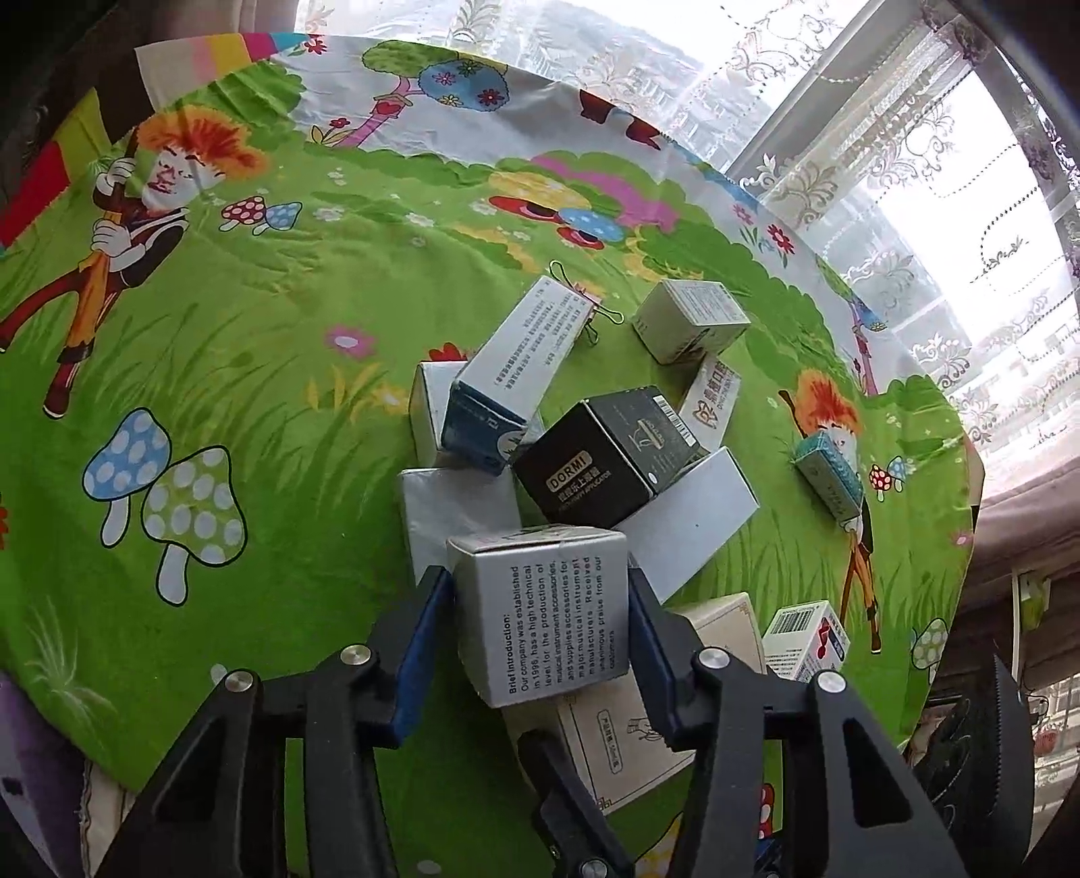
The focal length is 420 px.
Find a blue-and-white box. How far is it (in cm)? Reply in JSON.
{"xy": [497, 394], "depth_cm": 11.6}
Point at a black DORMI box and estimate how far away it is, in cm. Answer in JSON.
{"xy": [616, 449], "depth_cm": 12.4}
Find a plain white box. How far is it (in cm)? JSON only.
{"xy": [444, 504], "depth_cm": 13.6}
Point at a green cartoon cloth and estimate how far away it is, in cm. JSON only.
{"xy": [219, 318], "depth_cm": 16.1}
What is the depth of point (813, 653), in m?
0.161
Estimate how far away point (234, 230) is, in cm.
18.2
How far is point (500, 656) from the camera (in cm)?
9.1
